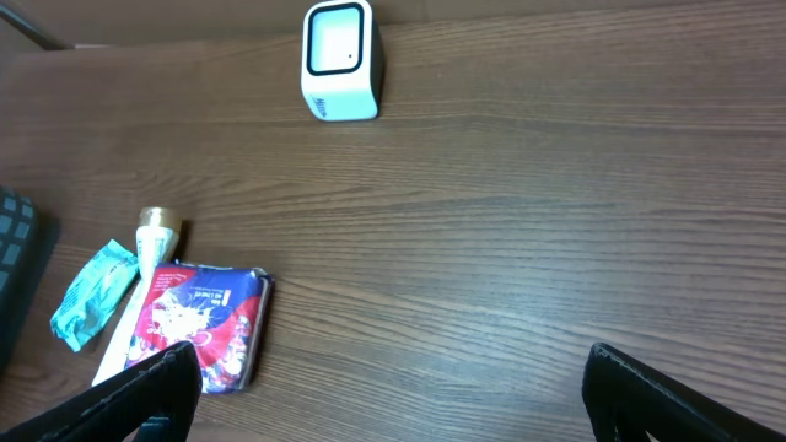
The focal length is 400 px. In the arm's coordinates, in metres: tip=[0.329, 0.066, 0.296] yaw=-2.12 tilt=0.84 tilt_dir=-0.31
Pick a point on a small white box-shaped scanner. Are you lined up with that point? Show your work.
Small white box-shaped scanner: at (342, 68)
Where the gripper would land if lowered vertically: (471, 374)
Gap right in the image ≈ -0.124 m
Gap up in the image ≈ 0.333 m
Image right, in the arm's axes = (cos(yaw), sin(yaw)) = (cos(-2.12), sin(-2.12)) = (-0.522, -0.853)
Image up, in the arm's axes = (-sin(yaw), cos(yaw)) = (0.853, -0.522)
Move = gap right * image right + gap up * image up = -0.124 * (-0.522, -0.853) + 0.333 * (0.853, -0.522) = (0.349, -0.068) m
New position = tip + move = (0.329, 0.066) + (0.349, -0.068) = (0.678, -0.002) m
Length of the move = sqrt(0.349^2 + (-0.068)^2) = 0.356 m
Lined up (within 0.02 m)? 0.356 >= 0.02, so no
